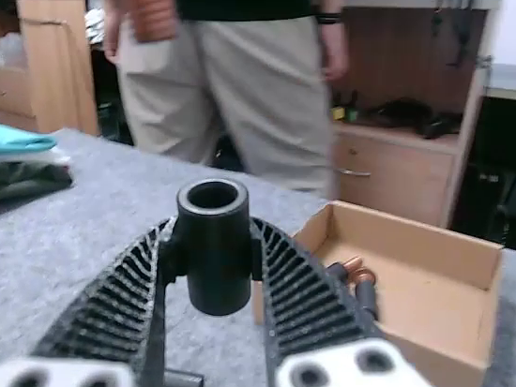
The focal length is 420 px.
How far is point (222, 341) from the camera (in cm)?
29.5
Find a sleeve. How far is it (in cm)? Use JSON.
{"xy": [212, 245], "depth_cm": 11.6}
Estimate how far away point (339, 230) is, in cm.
41.6
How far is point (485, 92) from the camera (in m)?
0.911
